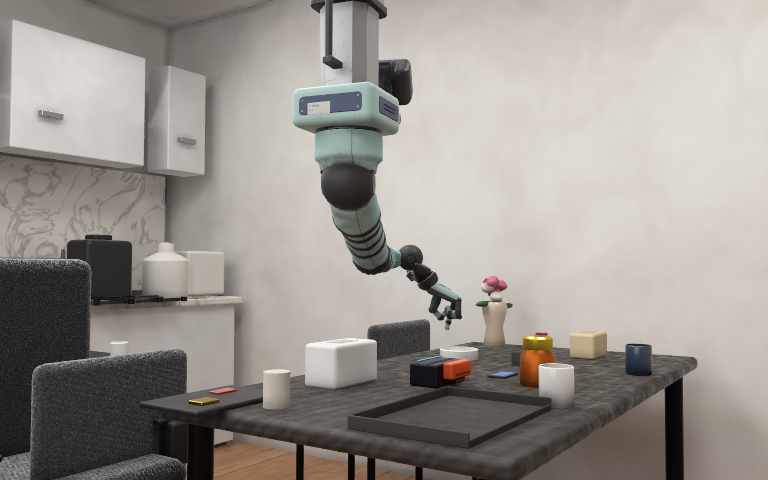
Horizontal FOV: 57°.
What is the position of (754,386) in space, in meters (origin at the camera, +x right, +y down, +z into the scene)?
(1.506, 0.596, 2.857)

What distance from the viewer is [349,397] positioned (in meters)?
1.934

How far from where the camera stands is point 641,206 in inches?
123.13

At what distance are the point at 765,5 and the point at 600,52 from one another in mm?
680

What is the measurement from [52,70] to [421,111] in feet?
6.428

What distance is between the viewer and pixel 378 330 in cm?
300.1

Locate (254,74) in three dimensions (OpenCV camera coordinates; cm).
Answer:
(-82.6, -105.6, 448.2)

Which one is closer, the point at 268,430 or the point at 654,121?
the point at 268,430

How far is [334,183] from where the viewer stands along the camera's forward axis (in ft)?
4.650

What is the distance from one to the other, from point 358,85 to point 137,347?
286.3 cm

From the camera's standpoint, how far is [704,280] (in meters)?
2.974

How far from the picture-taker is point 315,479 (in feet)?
12.020

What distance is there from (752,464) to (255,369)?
2.769 metres

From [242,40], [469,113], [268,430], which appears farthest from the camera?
[242,40]

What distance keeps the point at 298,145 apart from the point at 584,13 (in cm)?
181.3

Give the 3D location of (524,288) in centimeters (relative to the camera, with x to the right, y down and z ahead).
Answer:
(68.4, 23.6, 342.1)

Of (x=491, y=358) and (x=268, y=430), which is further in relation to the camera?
(x=491, y=358)

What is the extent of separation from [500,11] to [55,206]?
2773 millimetres

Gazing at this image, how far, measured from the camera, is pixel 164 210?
15.793 feet

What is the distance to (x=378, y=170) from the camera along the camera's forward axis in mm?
3924

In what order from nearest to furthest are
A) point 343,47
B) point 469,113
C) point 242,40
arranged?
point 343,47 < point 469,113 < point 242,40

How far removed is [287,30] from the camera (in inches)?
170.77

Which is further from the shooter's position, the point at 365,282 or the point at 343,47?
the point at 365,282
